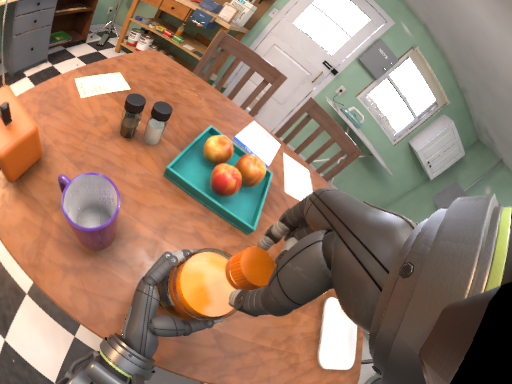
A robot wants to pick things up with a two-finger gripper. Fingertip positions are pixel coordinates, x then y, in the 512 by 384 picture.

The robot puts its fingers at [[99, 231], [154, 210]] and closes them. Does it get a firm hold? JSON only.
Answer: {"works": false, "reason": "finger_hits_object"}

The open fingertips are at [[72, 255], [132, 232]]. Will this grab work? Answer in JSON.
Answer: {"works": false, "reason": "slips"}

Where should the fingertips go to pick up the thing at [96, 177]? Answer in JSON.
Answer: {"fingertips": [[70, 233], [120, 223]]}

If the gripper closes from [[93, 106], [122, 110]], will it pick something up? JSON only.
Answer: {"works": false, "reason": "finger_hits_object"}

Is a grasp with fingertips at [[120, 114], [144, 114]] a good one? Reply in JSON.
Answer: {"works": true}

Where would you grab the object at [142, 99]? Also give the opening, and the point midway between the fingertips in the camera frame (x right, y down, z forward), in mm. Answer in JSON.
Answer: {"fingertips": [[118, 108], [146, 114]], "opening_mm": 62, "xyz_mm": [-244, -159, 322]}

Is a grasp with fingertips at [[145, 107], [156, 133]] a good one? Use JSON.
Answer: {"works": false, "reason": "blocked"}

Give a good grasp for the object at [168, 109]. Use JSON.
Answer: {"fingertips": [[145, 114], [172, 123]]}

